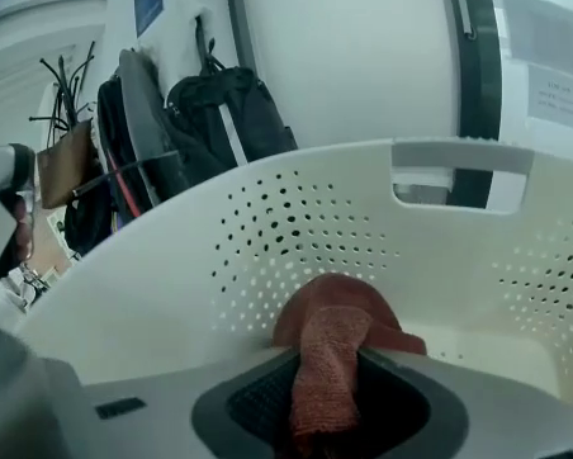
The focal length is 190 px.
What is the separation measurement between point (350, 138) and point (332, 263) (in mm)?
858

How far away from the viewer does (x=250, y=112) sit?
0.451 metres

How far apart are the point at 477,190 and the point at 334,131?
2.280ft

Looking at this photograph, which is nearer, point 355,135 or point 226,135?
point 226,135

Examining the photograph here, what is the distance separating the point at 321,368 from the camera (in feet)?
0.260

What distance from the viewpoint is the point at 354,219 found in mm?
118

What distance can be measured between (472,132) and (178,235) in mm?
890

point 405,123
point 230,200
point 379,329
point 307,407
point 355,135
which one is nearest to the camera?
point 307,407

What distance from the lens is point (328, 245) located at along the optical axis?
142mm

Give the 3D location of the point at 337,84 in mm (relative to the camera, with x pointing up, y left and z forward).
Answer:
(644, -192, 728)

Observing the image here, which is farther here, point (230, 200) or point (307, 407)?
point (230, 200)

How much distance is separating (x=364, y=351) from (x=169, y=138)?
575 millimetres

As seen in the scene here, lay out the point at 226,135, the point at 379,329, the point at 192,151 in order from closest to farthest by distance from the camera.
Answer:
1. the point at 379,329
2. the point at 192,151
3. the point at 226,135

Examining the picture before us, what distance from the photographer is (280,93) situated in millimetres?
898

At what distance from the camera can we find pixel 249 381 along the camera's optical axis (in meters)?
0.064

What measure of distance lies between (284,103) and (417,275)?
1.060 m

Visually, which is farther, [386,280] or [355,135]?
[355,135]

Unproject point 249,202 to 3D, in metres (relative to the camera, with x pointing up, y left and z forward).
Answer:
(0.018, 0.025, 0.130)

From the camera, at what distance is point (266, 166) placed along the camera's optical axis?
126 mm

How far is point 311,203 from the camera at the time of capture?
12.9 cm

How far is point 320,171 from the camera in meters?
0.116

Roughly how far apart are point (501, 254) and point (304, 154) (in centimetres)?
13.4

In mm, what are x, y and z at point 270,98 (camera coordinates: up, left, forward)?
(344, 53, 470)
